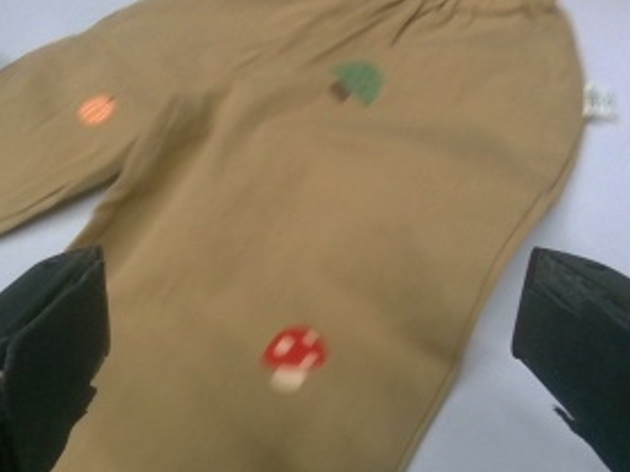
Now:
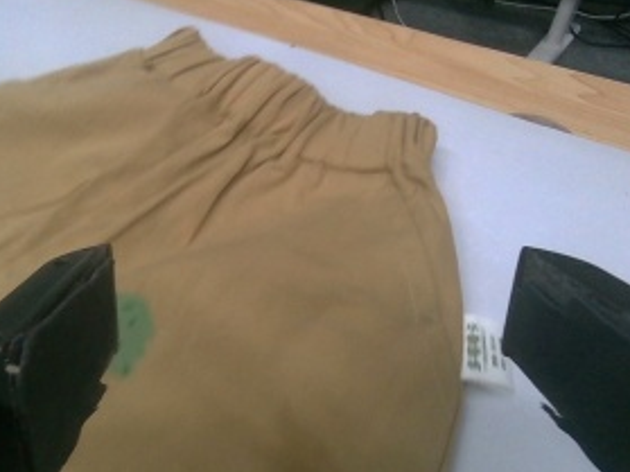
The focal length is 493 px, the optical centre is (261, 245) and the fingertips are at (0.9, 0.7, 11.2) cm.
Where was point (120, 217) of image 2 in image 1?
[333, 40]
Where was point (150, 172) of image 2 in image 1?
[350, 15]
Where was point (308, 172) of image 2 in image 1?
[461, 18]
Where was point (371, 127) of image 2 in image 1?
out of view
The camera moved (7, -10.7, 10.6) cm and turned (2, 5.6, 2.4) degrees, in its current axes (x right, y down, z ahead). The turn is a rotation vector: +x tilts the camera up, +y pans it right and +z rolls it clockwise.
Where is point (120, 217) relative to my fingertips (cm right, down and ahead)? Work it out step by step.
In image 1: (333, 40)
Lens distortion: small
With the camera's turn undone = (333, 40) rotated by (-2, -5.6, -2.4) degrees = (276, 60)
Shift in y = 60 - 217 = -157 px
Pixels from centre = 60 - 245 = -185 px
Depth = (focal length × move down - pixels from centre × move ahead) / shift = (493 × (-10.7) - (-185) × 10.6) / (-157) = (-5275.1 - (-1961)) / (-157) = -3314.1 / (-157) = 21.1 cm
Right of the camera = (x - centre x) × depth / focal length = (120 - 261) × 21.1 / 493 = -6.0 cm
Down from the camera = (y - centre y) × depth / focal length = (217 - 245) × 21.1 / 493 = -1.2 cm
Offset = (right, down, depth) - fingertips = (-6.0, -1.2, 21.1) - (0.9, 0.7, 11.2) = (-6.9, -1.9, 9.9) cm
Is that point where the fingertips would close? no
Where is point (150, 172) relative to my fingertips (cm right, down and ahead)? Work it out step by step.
In image 1: (350, 15)
Lens distortion: small
With the camera's turn undone = (350, 15) rotated by (-2, -5.6, -2.4) degrees = (291, 36)
Shift in x = 291 - 150 = 141 px
Pixels from centre = 291 - 261 = 30 px
Depth = (focal length × move right - pixels from centre × move ahead) / shift = (493 × 7 - 30 × 10.6) / 141 = (3451 - 318) / 141 = 3133 / 141 = 22.2 cm
Right of the camera = (x - centre x) × depth / focal length = (150 - 261) × 22.2 / 493 = -5.0 cm
Down from the camera = (y - centre y) × depth / focal length = (172 - 245) × 22.2 / 493 = -3.3 cm
Offset = (right, down, depth) - fingertips = (-5.0, -3.3, 22.2) - (0.9, 0.7, 11.2) = (-5.9, -4.0, 11.0) cm
Is that point where the fingertips would close? no
